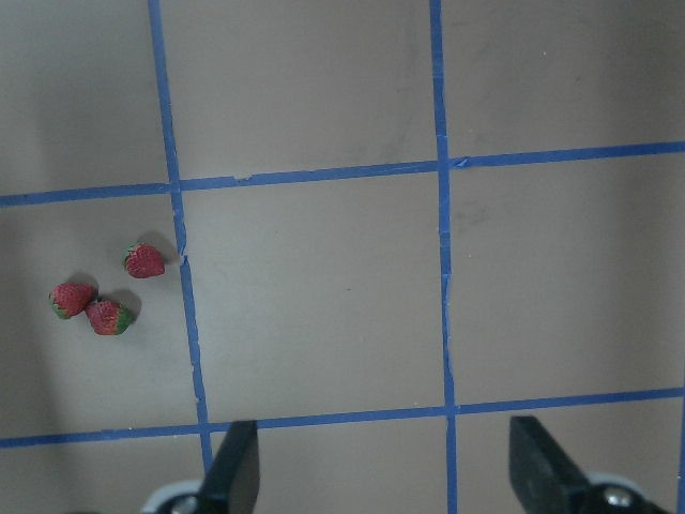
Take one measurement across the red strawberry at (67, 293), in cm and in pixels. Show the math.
Physical size ≈ 2.9 cm
Opposite edges: (59, 285), (83, 308)
Size in pixels = √((83 − 59)² + (308 − 285)²) = 33 px
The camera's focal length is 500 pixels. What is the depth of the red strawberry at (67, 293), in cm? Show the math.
Depth = focal length × physical size / size in pixels = 500 × 2.9 / 33 = 43.9 cm
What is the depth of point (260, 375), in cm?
48.3
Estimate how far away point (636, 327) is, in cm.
48.0
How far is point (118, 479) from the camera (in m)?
0.500
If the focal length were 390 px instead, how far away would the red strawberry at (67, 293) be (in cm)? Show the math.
Depth = focal length × physical size / size in pixels = 390 × 2.9 / 33 = 34.3 cm
